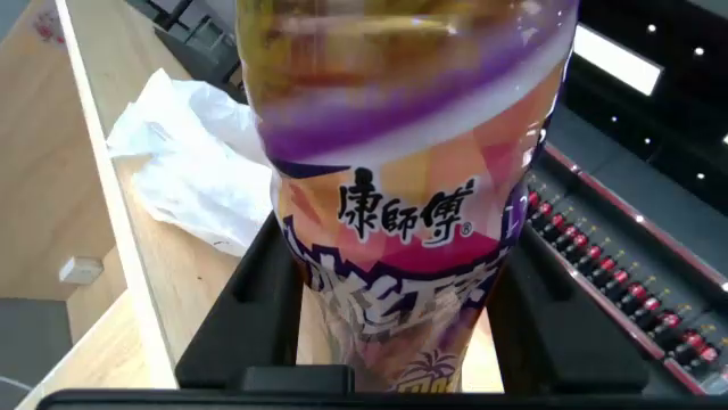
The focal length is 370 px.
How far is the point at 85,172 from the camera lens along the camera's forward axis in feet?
3.380

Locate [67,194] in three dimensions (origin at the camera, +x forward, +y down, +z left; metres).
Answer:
(1.042, -0.026, 0.834)

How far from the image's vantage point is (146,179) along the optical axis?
0.283 meters

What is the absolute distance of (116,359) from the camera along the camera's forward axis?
0.782ft

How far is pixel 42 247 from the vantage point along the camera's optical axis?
1112 millimetres

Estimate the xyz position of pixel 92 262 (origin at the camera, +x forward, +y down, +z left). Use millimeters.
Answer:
(1229, 197, 899)

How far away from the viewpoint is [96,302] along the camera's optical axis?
1.291 meters

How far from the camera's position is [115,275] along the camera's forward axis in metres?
1.254

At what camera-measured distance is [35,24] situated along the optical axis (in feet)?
2.595

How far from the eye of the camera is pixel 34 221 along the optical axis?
1.045 meters

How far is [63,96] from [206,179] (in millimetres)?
874

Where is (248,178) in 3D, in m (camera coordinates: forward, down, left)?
(0.312, -0.021, 0.095)

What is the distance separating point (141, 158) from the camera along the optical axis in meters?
0.306

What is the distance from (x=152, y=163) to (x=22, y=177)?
0.976 m
